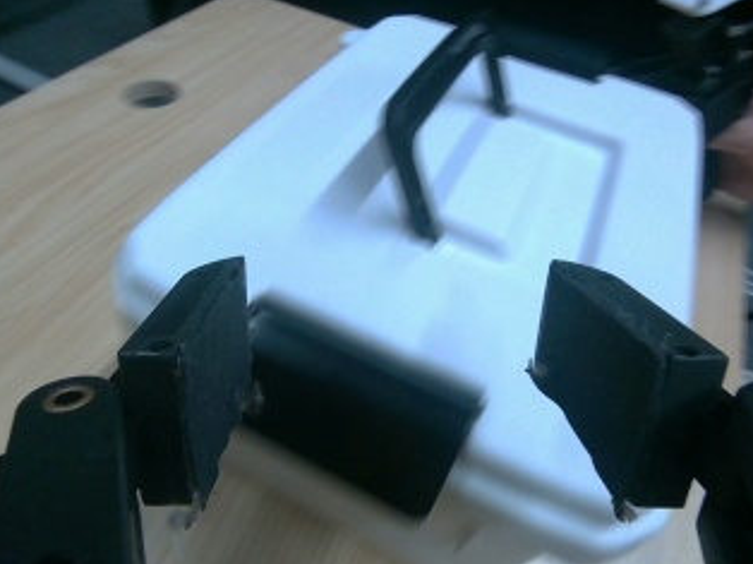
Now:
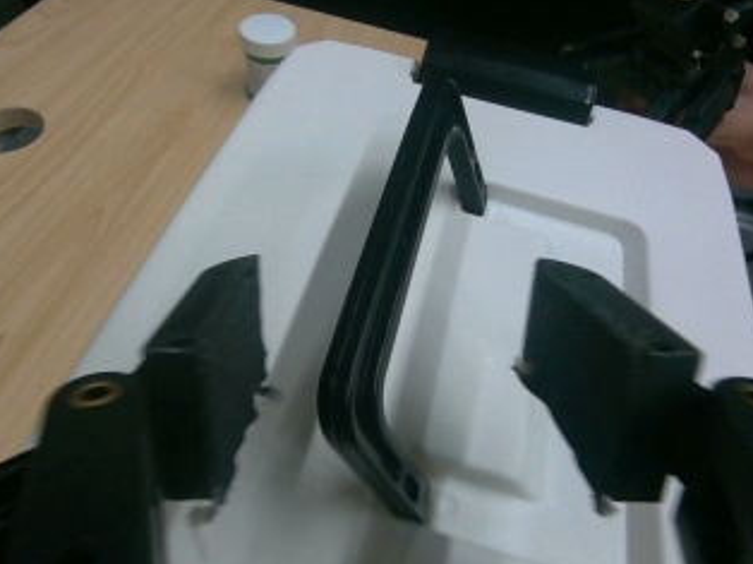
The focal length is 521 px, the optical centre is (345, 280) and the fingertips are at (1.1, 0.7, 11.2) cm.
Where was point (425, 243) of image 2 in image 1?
[455, 128]
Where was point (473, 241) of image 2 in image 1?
[489, 133]
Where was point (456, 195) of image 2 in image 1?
[489, 104]
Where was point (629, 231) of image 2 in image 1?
[606, 147]
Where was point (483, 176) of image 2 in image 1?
[512, 97]
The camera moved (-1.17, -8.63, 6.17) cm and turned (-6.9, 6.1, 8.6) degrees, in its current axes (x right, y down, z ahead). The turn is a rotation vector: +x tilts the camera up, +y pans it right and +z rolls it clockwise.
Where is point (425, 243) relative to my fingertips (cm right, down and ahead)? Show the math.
Same point in image 1: (455, 128)
Lens distortion: small
With the camera's turn undone = (455, 128) rotated by (6.9, -6.1, -8.6) degrees = (373, 49)
Disparity in y = 49 - 243 = -194 px
Pixels from centre = 49 - 280 = -231 px
Depth = (focal length * move down - pixels from centre * move ahead) / disparity = (521 * (-8.63) - (-231) * 6.17) / (-194) = (-4496.23 - (-1425.27)) / (-194) = -3070.96 / (-194) = 15.8 cm
Right of the camera = (x - centre x) * depth / focal length = (425 - 345) * 15.8 / 521 = 2.4 cm
Down from the camera = (y - centre y) * depth / focal length = (243 - 280) * 15.8 / 521 = -1.1 cm
Offset = (right, down, depth) - fingertips = (2.4, -1.1, 15.8) - (1.1, 0.7, 11.2) = (1.3, -1.8, 4.6) cm
Would closing now pinch that exact spot? no
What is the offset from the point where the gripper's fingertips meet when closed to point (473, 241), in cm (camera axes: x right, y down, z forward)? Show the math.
Same point in image 1: (489, 133)
Lens distortion: small
With the camera's turn undone = (489, 133) rotated by (6.9, -6.1, -8.6) degrees = (407, 50)
Disparity in y = 50 - 241 = -191 px
Pixels from centre = 50 - 280 = -230 px
Depth = (focal length * move down - pixels from centre * move ahead) / disparity = (521 * (-8.63) - (-230) * 6.17) / (-191) = (-4496.23 - (-1419.1)) / (-191) = -3077.13 / (-191) = 16.1 cm
Right of the camera = (x - centre x) * depth / focal length = (473 - 345) * 16.1 / 521 = 4.0 cm
Down from the camera = (y - centre y) * depth / focal length = (241 - 280) * 16.1 / 521 = -1.2 cm
Offset = (right, down, depth) - fingertips = (4.0, -1.2, 16.1) - (1.1, 0.7, 11.2) = (2.9, -1.9, 4.9) cm
Would closing now pinch that exact spot? no
